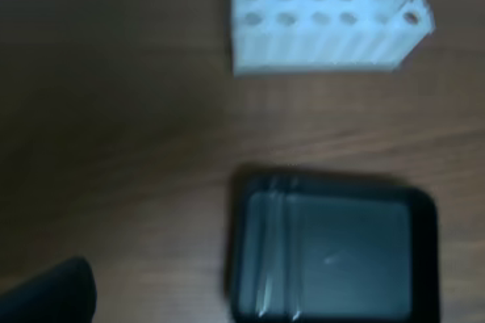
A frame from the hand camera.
Tell me if the tool tip is pointed at the rack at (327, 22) with no more than 2.8 centimetres of miss.
Answer:
yes
